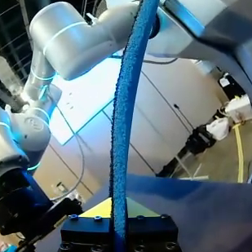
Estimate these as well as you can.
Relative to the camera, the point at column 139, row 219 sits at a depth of 3.1 in.
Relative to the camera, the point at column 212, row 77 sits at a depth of 98.5 in.
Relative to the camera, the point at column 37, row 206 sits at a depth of 6.5 in.
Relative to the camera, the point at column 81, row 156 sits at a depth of 82.4 in.
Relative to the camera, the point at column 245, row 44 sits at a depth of 13.1 in.
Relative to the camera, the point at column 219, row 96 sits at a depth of 101.2 in.
